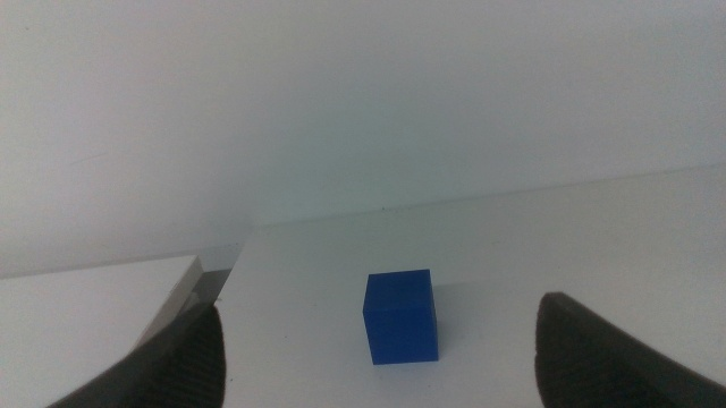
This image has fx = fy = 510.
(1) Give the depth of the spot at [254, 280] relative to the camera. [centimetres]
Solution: 54.7 cm.
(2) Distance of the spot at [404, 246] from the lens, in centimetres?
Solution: 55.9 cm.
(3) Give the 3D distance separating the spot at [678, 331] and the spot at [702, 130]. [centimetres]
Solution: 32.0 cm.
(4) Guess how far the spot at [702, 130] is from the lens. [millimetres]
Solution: 587 mm.
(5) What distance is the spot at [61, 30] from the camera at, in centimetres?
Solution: 56.8 cm.
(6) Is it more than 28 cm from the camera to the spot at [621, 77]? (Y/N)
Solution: Y.
